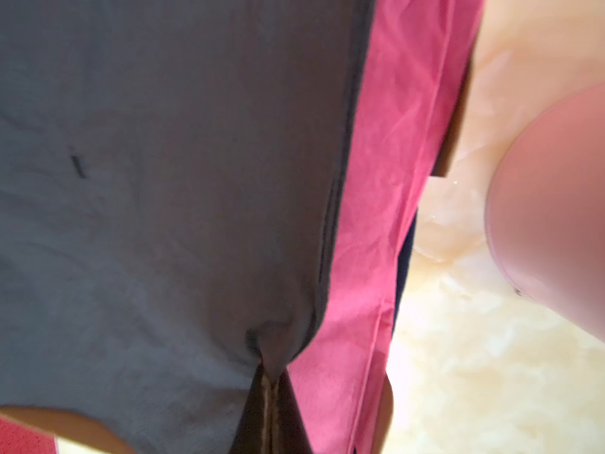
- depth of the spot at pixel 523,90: 0.14 m
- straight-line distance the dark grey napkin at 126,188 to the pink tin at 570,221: 0.17 m
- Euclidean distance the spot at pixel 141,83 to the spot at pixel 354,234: 0.11 m
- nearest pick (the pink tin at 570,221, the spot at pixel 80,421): the pink tin at 570,221
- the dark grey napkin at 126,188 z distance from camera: 0.12 m
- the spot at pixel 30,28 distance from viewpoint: 0.10 m
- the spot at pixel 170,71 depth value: 0.11 m
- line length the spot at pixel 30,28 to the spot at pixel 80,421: 0.18 m
